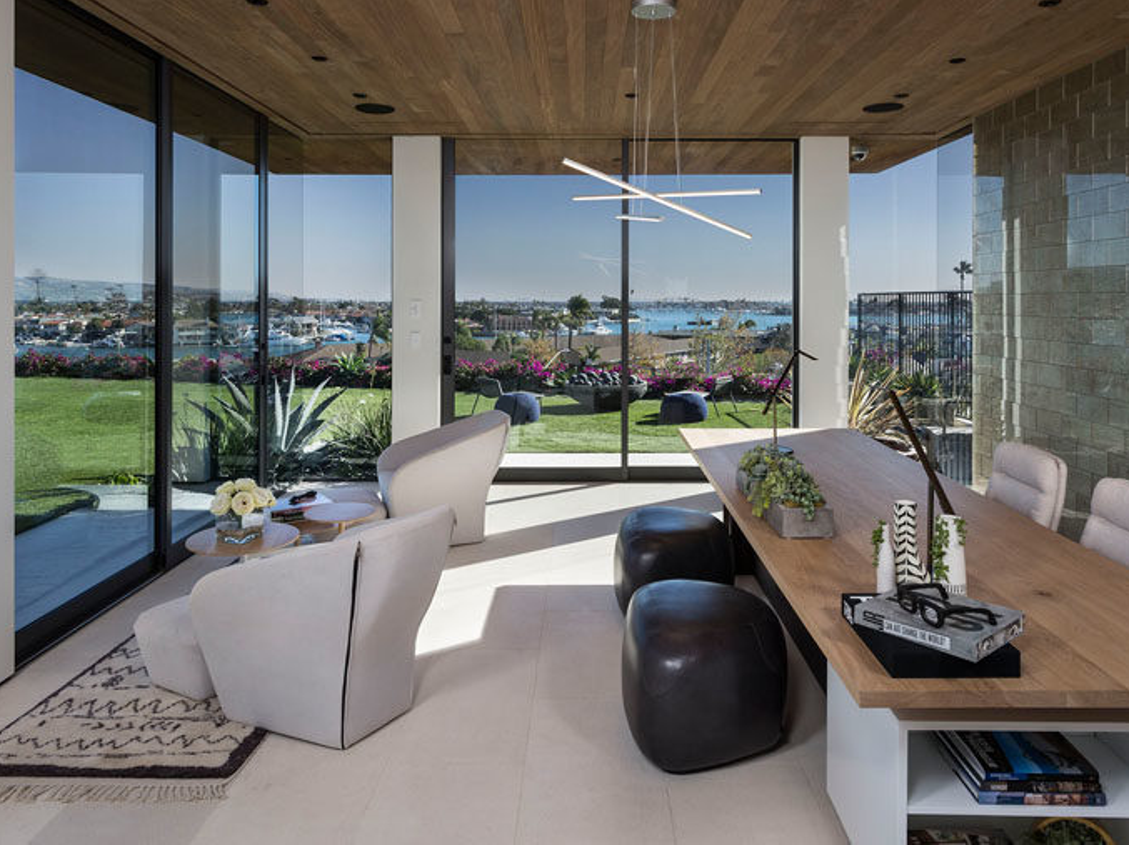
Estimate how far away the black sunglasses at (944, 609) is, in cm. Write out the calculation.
Edges: (907, 584), (993, 625)
Real span ≈ 19.7 cm
Span in pixels = √((993 − 907)² + (625 − 584)²) = 95 px
Focal length ≈ 930 px
Depth = focal length × real span ÷ span in pixels = 930 × 19.7 ÷ 95 = 192.9 cm
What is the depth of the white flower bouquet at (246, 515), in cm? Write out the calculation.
Edges: (242, 478), (242, 544)
Real span ≈ 27.0 cm
Span in pixels = 544 − 478 = 66 px
Depth = focal length × real span ÷ span in pixels = 930 × 27.0 ÷ 66 = 380.5 cm
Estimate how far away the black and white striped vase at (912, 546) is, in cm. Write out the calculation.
Edges: (901, 499), (913, 583)
Real span ≈ 20.7 cm
Span in pixels = √((913 − 901)² + (583 − 499)²) = 85 px
Depth = focal length × real span ÷ span in pixels = 930 × 20.7 ÷ 85 = 226.5 cm
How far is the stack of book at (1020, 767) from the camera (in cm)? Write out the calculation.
Edges: (934, 735), (1105, 801)
Real span ≈ 38.5 cm
Span in pixels = √((1105 − 934)² + (801 − 735)²) = 183 px
Depth = focal length × real span ÷ span in pixels = 930 × 38.5 ÷ 183 = 195.7 cm
